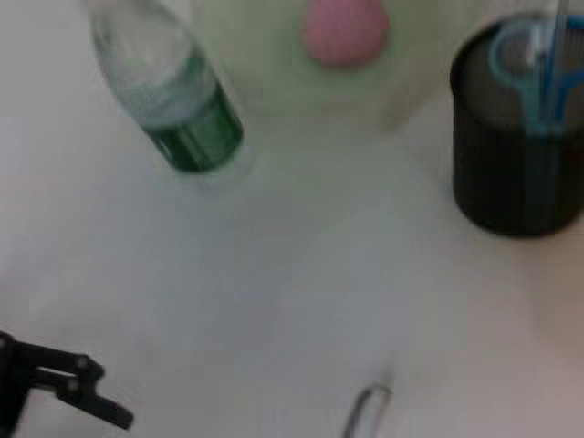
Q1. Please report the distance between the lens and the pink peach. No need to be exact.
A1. 405 mm.

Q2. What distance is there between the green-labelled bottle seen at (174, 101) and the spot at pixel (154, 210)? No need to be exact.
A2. 115 mm.

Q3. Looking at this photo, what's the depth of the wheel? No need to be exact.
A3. I can't see the wheel here.

